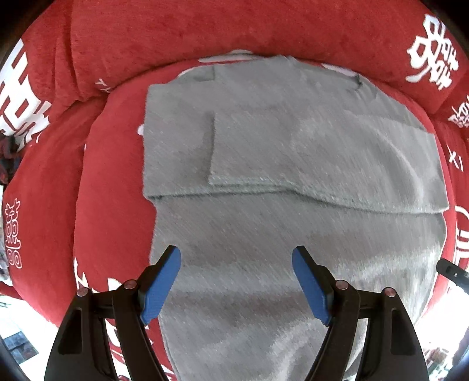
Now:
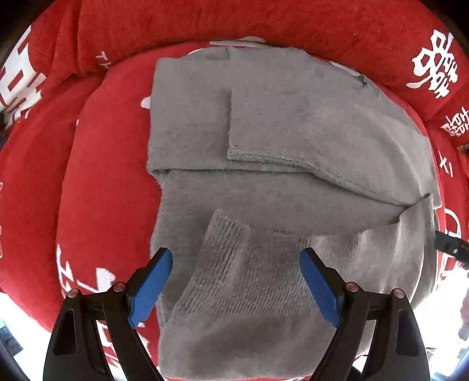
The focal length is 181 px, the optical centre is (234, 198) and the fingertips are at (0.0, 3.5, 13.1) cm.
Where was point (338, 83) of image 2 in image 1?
[330, 88]
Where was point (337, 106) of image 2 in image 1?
[325, 116]
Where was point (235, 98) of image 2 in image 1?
[218, 122]
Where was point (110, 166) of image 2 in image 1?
[114, 191]
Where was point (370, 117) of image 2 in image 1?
[363, 123]
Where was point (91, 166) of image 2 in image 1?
[98, 190]
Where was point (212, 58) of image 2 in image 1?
[199, 80]
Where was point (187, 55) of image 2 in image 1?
[177, 77]
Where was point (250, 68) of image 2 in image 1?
[235, 85]
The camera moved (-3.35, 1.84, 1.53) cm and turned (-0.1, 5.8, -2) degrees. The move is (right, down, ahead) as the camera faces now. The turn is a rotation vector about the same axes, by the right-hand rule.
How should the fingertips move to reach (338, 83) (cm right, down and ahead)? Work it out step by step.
In image 1: (330, 88)
Lens distortion: too large to triangulate
Depth by eye ≈ 19.7 cm
Right of the camera ≈ 15.7 cm
Down from the camera ≈ -17.3 cm
Offset = (right, down, depth) - fingertips = (15.7, -17.3, 19.7) - (0.0, 3.5, 13.1) = (15.7, -20.8, 6.6) cm
Between the fingers? no
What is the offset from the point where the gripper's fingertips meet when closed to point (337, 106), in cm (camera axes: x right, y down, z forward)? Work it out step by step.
In image 1: (325, 116)
Lens distortion: too large to triangulate
Depth by eye ≈ 17.5 cm
Right of the camera ≈ 12.7 cm
Down from the camera ≈ -11.3 cm
Offset = (right, down, depth) - fingertips = (12.7, -11.3, 17.5) - (0.0, 3.5, 13.1) = (12.7, -14.8, 4.4) cm
Between the fingers? no
